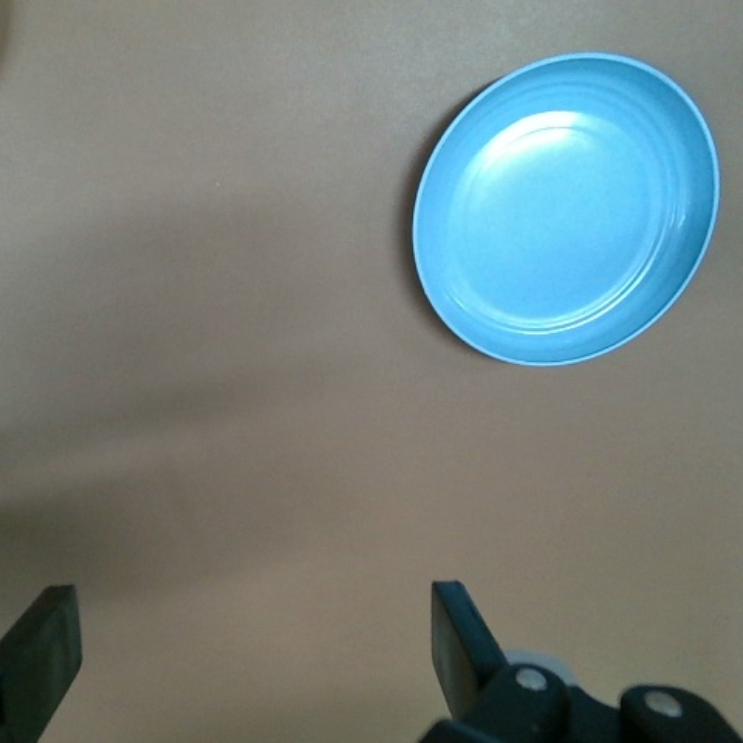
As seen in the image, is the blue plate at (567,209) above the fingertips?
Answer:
Yes.
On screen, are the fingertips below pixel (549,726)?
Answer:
No.
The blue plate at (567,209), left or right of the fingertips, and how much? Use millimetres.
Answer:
Relative to the jaws, the side-to-side position of the blue plate at (567,209) is 196 mm to the right.
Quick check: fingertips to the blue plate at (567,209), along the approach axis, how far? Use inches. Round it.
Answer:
The gripper's remaining advance to be level with the blue plate at (567,209) is 10 in.
